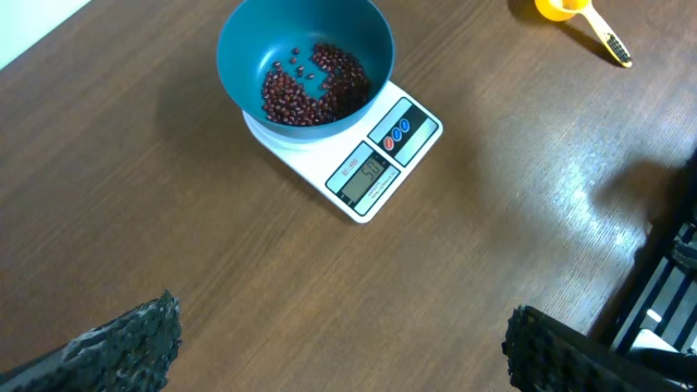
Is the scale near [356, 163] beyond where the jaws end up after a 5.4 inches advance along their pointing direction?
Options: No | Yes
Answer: Yes
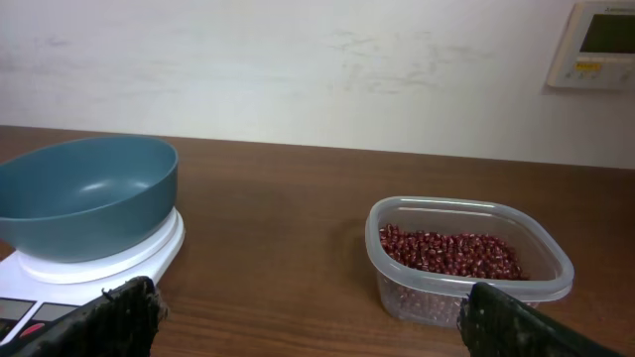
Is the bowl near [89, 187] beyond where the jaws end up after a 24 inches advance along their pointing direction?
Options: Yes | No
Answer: No
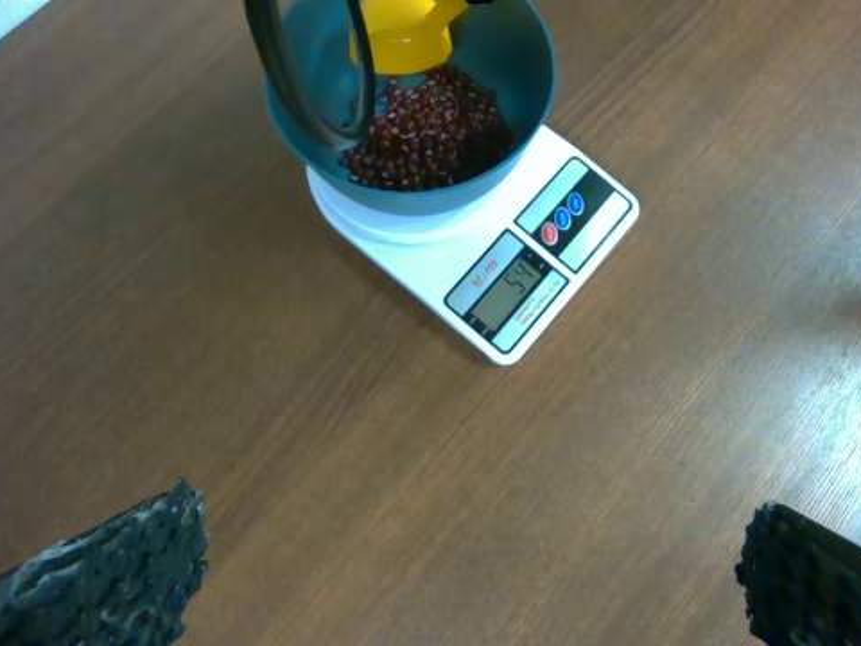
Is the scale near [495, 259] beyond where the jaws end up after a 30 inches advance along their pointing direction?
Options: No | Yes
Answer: No
